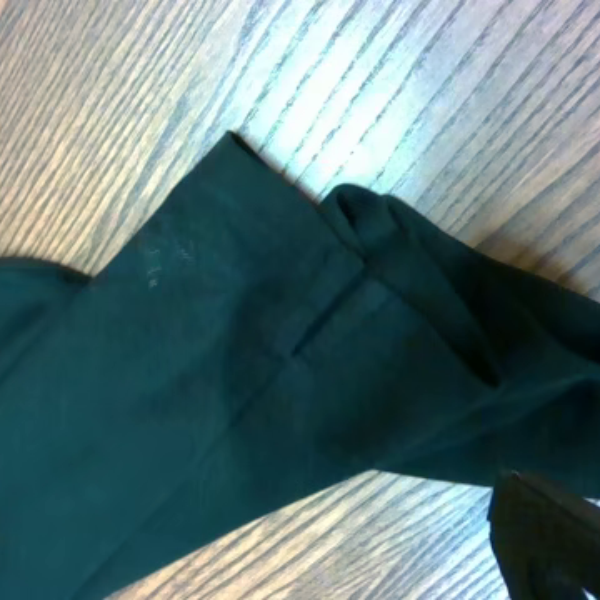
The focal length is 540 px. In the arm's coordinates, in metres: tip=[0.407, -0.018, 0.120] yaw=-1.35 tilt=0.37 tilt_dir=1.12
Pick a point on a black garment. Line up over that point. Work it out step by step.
Black garment: pixel (299, 344)
Where the gripper would land: (328, 328)
Error right in the picture ≈ -0.011 m
Error up in the picture ≈ -0.008 m
Picture right, in the arm's axes = (cos(yaw), sin(yaw)) = (cos(-1.35), sin(-1.35)) = (0.219, -0.976)
Picture up, in the arm's axes = (-sin(yaw), cos(yaw)) = (0.976, 0.219)
Move = error right × picture right + error up × picture up = -0.011 × (0.219, -0.976) + (-0.008) × (0.976, 0.219) = (-0.010, 0.009) m
New position = tip + move = (0.407, -0.018) + (-0.010, 0.009) = (0.397, -0.009) m
Length of the move = √((-0.010)² + 0.009²) = 0.013 m
Lined up to begin with (within 0.02 m)? 0.013 < 0.02, so yes
